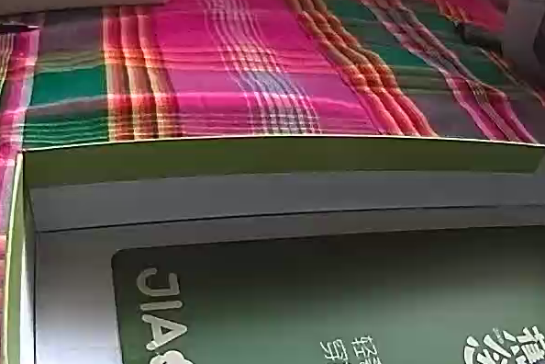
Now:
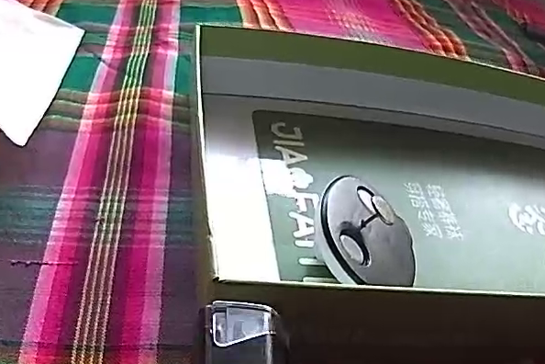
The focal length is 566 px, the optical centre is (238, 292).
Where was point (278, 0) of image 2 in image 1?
[158, 43]
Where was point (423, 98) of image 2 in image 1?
[344, 193]
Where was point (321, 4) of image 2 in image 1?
[213, 39]
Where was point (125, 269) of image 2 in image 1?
out of view
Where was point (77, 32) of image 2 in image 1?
out of view
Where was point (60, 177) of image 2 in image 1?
out of view
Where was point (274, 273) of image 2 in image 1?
out of view
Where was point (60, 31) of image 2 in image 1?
out of view
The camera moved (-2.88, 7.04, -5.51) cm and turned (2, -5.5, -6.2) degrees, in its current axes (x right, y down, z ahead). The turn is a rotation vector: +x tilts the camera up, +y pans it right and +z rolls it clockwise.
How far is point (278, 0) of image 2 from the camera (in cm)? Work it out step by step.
Match in image 1: (158, 43)
Lens distortion: too large to triangulate
Estimated depth ≈ 35.0 cm
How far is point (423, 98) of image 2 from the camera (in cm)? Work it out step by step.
Match in image 1: (344, 193)
Lens distortion: too large to triangulate
Estimated depth ≈ 25.4 cm
